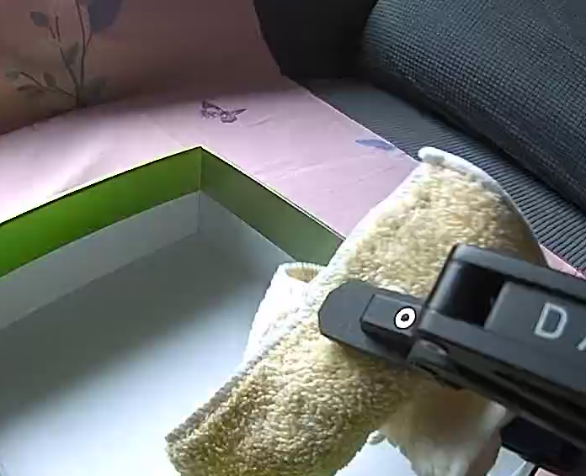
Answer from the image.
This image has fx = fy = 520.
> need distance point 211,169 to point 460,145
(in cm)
41.5
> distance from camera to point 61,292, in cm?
30.1
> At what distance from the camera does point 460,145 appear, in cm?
64.2
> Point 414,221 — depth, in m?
0.149
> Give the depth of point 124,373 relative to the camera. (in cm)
26.6
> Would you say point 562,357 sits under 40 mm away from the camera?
no
